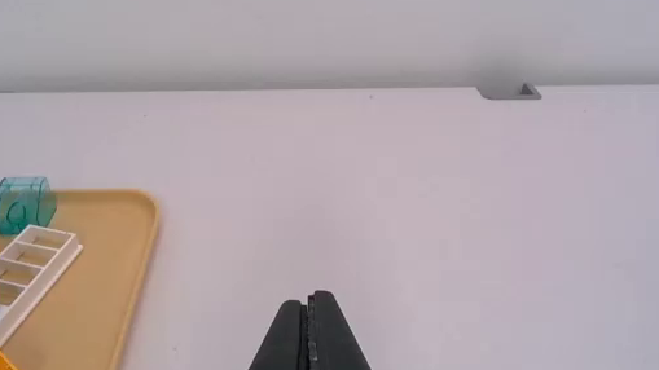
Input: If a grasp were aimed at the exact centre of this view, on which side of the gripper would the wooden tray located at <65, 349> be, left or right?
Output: Left.
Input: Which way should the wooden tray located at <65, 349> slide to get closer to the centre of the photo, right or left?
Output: Right.
